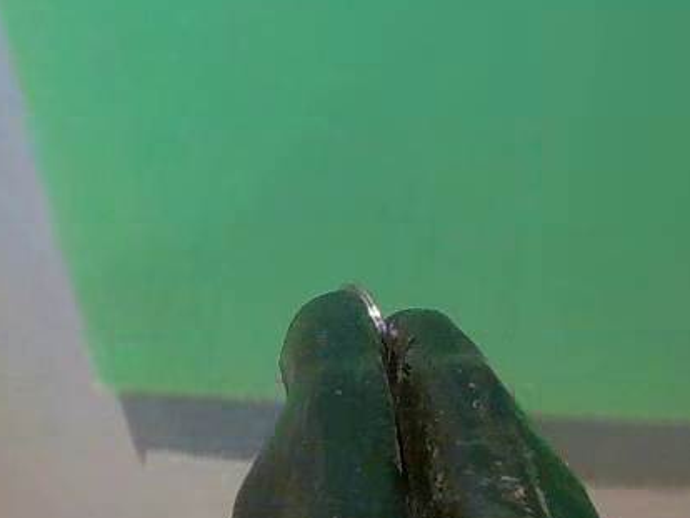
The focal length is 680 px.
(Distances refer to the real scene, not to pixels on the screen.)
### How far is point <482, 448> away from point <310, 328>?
2.8 cm

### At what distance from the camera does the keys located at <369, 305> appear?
9.2 cm

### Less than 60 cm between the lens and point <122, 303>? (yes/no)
Yes

